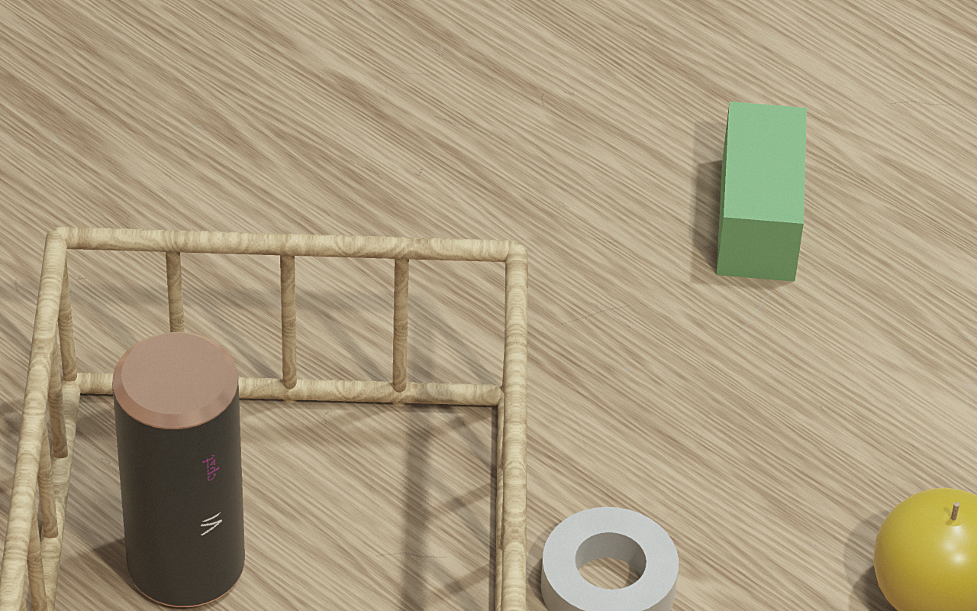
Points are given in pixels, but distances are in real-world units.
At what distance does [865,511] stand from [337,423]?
0.818 ft

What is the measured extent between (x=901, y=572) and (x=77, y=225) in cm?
45.1

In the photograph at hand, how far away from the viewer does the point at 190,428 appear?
4.596 ft

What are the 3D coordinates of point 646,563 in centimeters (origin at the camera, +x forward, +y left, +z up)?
(149.9, -7.1, -11.5)

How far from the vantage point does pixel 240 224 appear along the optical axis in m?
1.65

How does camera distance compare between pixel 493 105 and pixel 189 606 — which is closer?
pixel 189 606

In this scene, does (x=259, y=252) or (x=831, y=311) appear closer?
(x=259, y=252)

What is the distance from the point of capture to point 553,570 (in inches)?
58.83

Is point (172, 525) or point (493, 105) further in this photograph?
point (493, 105)

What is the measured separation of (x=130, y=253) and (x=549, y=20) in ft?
0.88

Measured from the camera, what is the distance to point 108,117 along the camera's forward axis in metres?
1.70

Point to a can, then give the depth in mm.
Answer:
(180,467), 1419 mm

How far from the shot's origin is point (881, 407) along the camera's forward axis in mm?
1588

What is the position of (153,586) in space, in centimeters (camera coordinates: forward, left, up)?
(148.7, 14.9, -12.4)

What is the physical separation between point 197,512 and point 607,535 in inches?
7.57

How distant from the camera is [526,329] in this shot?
4.817ft

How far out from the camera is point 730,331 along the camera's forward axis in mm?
1617

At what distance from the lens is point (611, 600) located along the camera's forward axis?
148.4 cm
